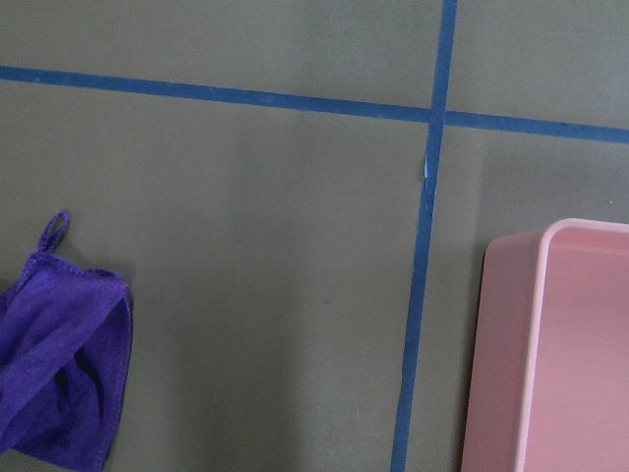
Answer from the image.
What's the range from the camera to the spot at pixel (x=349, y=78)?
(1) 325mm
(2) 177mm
(1) 325mm
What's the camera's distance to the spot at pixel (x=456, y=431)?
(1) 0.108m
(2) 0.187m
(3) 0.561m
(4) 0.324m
(4) 0.324m
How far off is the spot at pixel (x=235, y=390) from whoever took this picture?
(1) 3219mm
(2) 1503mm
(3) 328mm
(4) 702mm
(3) 328mm
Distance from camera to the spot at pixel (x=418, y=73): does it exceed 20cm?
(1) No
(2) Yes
(2) Yes
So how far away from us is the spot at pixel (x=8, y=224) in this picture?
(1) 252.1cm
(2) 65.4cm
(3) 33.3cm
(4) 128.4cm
(3) 33.3cm
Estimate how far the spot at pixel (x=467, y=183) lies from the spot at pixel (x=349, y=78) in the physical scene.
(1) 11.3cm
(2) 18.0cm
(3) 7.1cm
(1) 11.3cm
